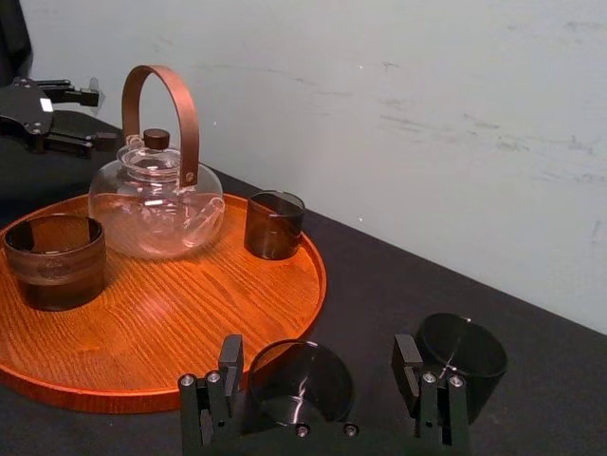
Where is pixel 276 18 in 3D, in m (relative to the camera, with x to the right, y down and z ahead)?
(-0.040, -0.298, 0.513)

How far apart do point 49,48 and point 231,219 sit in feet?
2.203

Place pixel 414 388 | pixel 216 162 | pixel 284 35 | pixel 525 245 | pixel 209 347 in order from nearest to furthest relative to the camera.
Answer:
1. pixel 414 388
2. pixel 209 347
3. pixel 525 245
4. pixel 284 35
5. pixel 216 162

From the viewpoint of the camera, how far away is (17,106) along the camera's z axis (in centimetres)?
35.1

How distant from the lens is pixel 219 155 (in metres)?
0.650

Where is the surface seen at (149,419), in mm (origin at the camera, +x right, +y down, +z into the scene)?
(-105, 125, 250)

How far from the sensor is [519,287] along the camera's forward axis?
1.519ft

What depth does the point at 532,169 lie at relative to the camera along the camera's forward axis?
415mm

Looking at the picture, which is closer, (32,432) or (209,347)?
(32,432)

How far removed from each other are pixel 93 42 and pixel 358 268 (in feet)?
2.263

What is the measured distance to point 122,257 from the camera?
1.285ft

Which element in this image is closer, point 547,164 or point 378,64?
point 547,164

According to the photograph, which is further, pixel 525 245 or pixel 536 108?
pixel 525 245

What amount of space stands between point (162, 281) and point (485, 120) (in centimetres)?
39.3

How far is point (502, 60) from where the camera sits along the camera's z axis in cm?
39.6

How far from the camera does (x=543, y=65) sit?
380 mm

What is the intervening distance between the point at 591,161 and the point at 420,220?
19.3 centimetres

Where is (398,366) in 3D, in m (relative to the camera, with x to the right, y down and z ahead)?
(0.041, 0.059, 0.165)

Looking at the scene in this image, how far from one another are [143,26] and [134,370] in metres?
0.611

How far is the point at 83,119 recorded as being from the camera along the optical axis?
30.48 inches

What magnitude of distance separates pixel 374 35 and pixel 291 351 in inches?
15.35

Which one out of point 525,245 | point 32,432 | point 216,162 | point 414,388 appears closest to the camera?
point 414,388

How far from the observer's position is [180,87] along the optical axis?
0.337 meters
